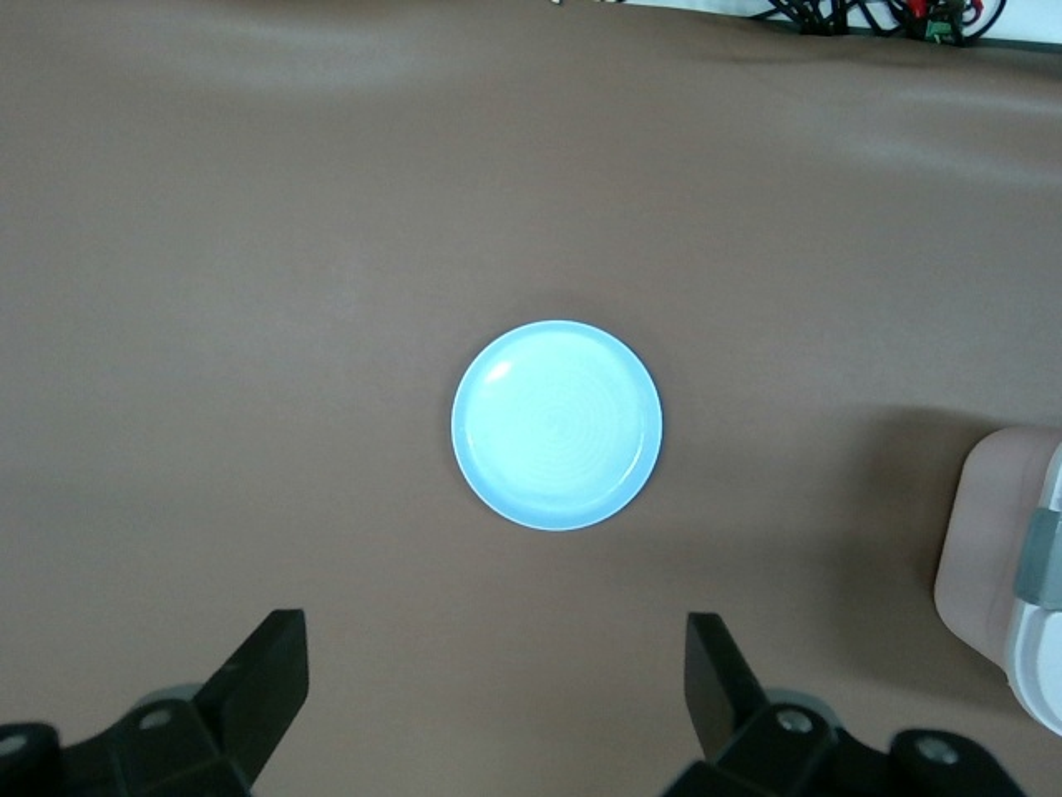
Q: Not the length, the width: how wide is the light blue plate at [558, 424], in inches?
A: 7.3 in.
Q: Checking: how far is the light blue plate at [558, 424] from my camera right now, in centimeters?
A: 58.1 cm.
